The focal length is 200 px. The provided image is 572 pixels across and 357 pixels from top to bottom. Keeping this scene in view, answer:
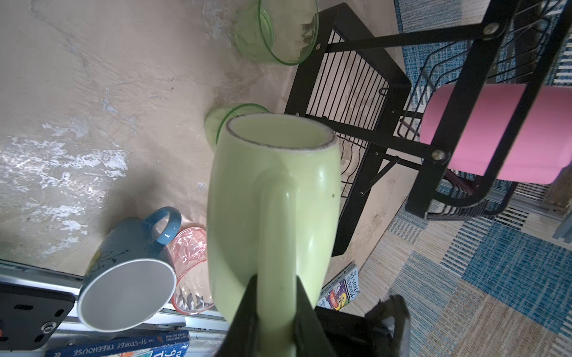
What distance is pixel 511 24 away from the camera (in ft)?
0.482

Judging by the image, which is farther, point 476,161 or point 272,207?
point 476,161

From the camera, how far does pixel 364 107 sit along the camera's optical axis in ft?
1.538

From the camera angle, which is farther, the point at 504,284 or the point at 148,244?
the point at 504,284

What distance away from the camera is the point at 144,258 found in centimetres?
20.3

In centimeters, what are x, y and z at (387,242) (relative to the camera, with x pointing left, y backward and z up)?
(-46.1, -82.9, -26.8)

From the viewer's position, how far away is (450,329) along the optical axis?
0.610 m

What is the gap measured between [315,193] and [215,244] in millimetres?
52

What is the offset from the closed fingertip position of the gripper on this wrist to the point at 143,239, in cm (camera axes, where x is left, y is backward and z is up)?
(15.0, -13.0, -1.9)

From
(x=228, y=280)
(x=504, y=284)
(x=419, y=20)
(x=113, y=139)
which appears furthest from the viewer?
(x=504, y=284)

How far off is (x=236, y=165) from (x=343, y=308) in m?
0.920

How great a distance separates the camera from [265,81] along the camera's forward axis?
322 millimetres

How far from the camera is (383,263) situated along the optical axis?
80.1 centimetres

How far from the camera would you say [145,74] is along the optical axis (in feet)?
0.770

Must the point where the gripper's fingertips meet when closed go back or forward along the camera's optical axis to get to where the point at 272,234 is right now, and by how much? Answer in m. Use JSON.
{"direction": "back", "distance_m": 0.027}

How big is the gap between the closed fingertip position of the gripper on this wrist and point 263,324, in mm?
33

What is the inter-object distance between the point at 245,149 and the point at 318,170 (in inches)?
1.21

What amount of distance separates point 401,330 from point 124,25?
1.157 ft

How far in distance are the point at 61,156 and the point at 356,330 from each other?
13.53 inches

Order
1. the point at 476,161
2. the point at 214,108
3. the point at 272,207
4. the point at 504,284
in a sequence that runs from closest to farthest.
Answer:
the point at 272,207 < the point at 476,161 < the point at 214,108 < the point at 504,284

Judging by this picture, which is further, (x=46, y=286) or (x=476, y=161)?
(x=46, y=286)

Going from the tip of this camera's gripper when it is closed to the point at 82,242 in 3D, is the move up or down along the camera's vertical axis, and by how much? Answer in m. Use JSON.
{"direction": "down", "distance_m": 0.031}

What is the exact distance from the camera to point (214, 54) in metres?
0.270

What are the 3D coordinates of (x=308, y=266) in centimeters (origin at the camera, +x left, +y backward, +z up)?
(-1.4, -9.0, -3.9)

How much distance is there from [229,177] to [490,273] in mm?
919

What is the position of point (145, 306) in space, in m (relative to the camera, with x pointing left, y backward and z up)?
(0.151, -0.231, -0.144)

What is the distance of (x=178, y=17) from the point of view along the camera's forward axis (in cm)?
23.6
